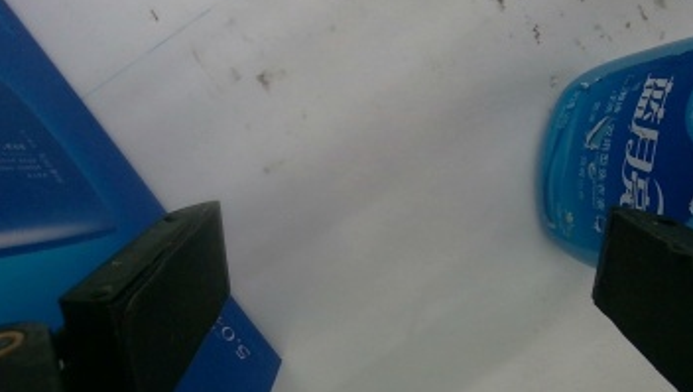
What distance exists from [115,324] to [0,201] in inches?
3.48

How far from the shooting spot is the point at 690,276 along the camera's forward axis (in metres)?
0.069

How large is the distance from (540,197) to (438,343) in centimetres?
9.0

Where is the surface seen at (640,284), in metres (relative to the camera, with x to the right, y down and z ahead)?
(0.057, 0.017, 0.080)

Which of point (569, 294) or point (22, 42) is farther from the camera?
point (569, 294)

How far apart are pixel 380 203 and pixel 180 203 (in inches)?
3.83

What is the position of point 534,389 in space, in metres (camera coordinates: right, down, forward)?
(0.099, 0.102, 0.220)

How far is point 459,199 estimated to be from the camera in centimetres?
21.0

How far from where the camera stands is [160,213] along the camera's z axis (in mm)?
204

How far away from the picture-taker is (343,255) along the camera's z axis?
0.698 ft

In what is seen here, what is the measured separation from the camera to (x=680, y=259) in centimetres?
7.0

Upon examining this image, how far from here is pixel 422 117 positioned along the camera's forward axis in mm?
205

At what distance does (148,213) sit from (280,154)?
0.210 ft

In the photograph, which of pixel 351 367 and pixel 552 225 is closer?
pixel 552 225

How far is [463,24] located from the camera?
0.201m

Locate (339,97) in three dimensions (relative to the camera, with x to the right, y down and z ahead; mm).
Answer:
(-3, -47, 205)

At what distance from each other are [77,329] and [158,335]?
0.013m

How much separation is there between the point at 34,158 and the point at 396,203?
0.473 ft

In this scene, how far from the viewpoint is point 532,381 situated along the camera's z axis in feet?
0.721

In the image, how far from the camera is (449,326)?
0.710ft
